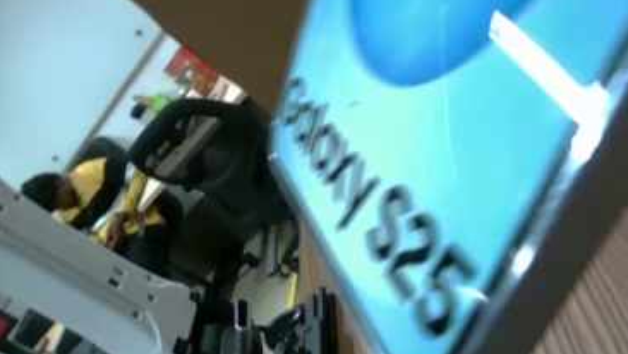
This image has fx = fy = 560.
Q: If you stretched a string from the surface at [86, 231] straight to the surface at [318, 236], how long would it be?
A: 107.1 inches
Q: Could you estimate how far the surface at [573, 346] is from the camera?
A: 14.0 inches
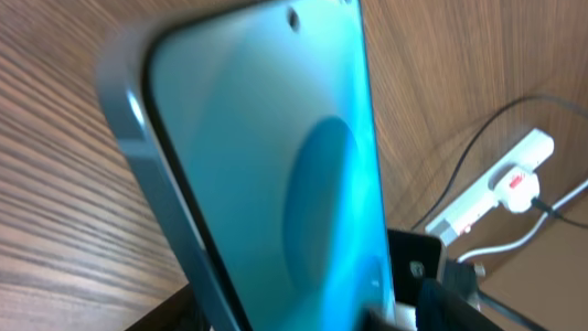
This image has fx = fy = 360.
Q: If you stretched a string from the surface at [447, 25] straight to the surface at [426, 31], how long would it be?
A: 0.9 inches
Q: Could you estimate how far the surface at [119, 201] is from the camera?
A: 9.9 inches
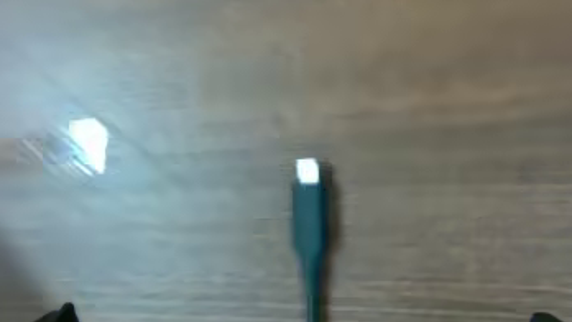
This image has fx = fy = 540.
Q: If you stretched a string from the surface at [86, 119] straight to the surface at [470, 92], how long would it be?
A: 5.6 inches
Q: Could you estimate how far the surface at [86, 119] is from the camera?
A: 8.2 inches
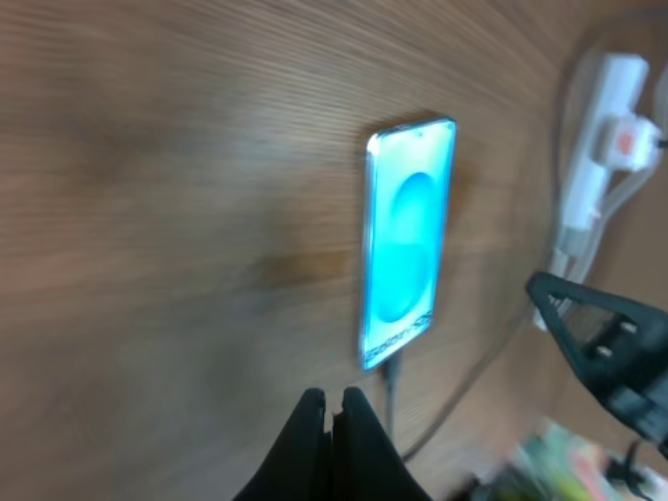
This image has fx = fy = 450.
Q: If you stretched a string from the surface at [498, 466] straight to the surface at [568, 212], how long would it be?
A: 16.7 inches
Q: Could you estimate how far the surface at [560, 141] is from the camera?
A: 16.1 inches
